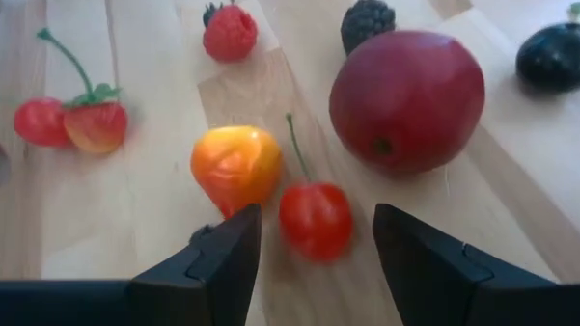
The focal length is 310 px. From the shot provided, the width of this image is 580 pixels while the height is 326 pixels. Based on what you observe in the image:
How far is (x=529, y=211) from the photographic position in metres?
0.102

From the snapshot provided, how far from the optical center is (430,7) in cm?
14.6

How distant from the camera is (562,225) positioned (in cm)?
9.9

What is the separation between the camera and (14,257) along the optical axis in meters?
0.139

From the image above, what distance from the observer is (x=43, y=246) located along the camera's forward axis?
0.138 m

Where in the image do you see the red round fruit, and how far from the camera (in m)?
(407, 100), 0.086 m

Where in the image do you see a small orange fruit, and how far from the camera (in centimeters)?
(234, 167), 10.3 centimeters

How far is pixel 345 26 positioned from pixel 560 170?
0.097 m

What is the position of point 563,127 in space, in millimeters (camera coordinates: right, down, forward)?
(99, -13, 111)

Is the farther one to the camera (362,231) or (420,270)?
(362,231)

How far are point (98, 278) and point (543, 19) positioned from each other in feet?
0.706

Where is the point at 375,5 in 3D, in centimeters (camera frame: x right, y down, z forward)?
(3.5, -6.5, 12.7)

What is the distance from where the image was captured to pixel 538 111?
0.115m

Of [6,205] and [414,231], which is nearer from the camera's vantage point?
[414,231]

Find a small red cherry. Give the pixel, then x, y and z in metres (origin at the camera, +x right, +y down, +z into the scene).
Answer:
(314, 221), at (0.008, 0.019, 0.100)

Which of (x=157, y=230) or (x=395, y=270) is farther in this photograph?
(x=157, y=230)

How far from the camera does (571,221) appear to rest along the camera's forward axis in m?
0.098

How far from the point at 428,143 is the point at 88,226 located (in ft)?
0.464

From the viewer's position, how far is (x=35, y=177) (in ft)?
0.511

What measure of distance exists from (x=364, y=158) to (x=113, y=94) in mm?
122
